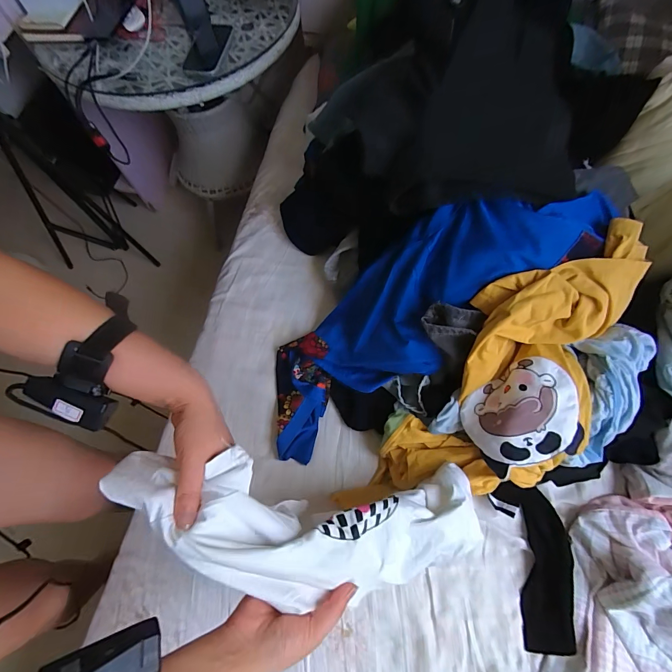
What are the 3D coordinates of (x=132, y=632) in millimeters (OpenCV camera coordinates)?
(-143, 208, 250)

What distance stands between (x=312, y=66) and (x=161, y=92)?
1.298ft

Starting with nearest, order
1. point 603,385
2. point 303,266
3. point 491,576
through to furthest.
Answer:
point 603,385, point 491,576, point 303,266

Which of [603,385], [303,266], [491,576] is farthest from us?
[303,266]

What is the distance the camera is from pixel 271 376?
0.632m

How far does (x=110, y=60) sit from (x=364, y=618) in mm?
1133

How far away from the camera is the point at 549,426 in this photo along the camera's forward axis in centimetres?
42.9

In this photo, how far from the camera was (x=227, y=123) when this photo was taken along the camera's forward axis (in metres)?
1.006

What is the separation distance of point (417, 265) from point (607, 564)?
19.22 inches

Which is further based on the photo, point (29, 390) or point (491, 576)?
point (491, 576)

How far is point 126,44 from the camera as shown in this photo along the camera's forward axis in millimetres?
751

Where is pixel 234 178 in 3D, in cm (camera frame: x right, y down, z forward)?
(-33.4, -51.6, 116.7)

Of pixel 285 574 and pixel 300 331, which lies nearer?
pixel 285 574

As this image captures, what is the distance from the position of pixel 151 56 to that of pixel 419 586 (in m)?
1.111

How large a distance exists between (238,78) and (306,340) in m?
0.569

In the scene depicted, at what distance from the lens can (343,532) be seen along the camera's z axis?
0.357 meters

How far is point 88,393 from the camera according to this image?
325 mm

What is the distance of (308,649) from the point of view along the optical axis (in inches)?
12.18

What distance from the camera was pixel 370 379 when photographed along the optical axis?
56.5 centimetres

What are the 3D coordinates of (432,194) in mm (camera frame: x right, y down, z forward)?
(125, -183, 461)

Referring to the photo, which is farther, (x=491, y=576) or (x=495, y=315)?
(x=491, y=576)

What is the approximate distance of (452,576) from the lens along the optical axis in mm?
509

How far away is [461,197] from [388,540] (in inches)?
16.45
